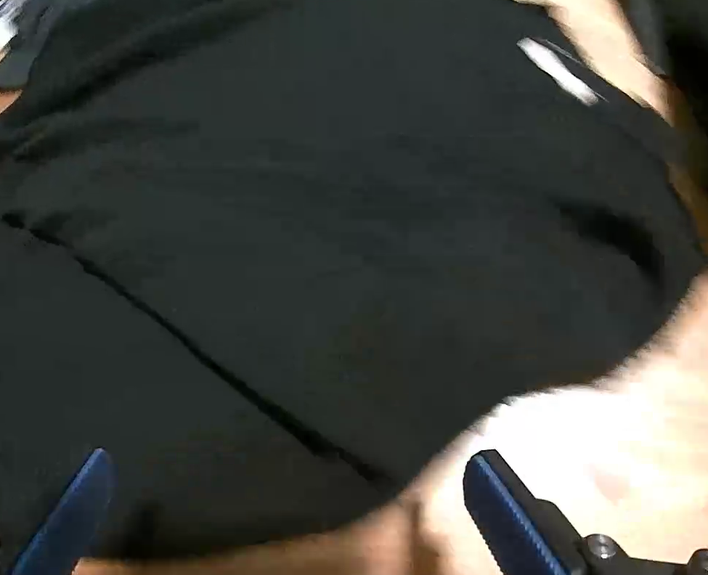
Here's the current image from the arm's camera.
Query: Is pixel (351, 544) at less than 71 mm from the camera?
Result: no
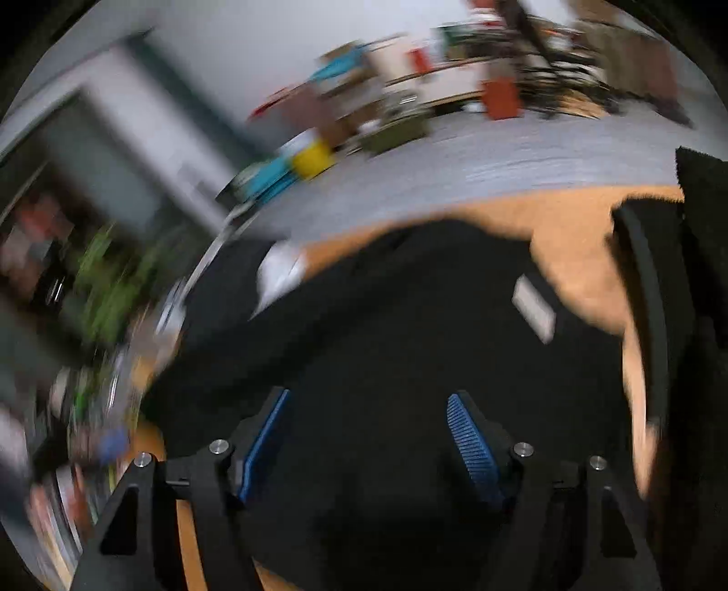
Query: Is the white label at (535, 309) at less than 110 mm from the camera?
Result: no
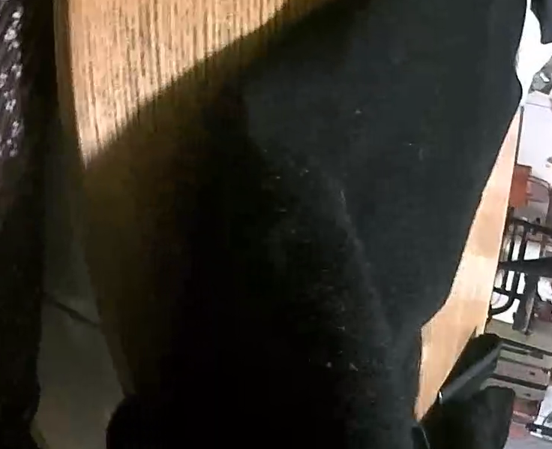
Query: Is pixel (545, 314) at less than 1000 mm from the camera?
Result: no
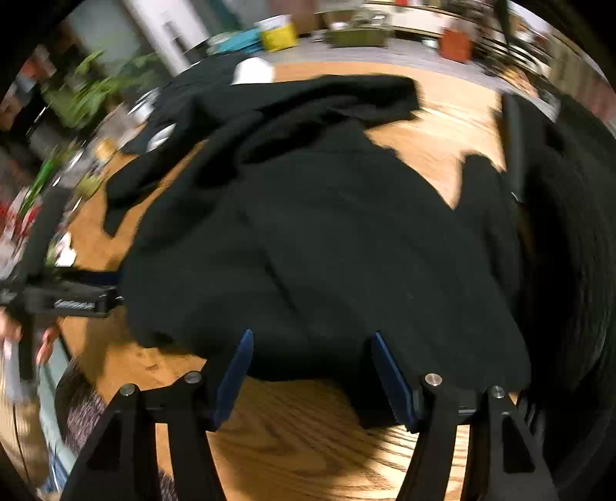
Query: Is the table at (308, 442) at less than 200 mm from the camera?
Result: yes
